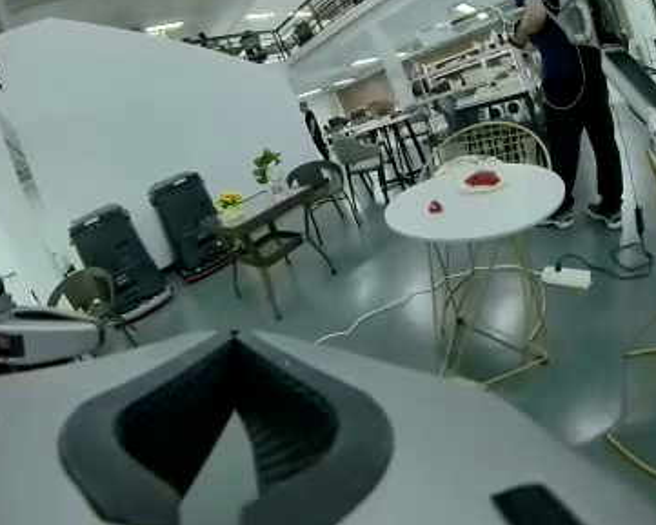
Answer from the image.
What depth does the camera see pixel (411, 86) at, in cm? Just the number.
444.3
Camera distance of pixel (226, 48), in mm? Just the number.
4437
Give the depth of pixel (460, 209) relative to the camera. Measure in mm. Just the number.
714
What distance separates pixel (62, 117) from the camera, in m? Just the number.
1.700
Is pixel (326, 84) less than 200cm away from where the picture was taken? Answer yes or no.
No.
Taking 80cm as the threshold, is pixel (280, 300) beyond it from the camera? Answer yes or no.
Yes.
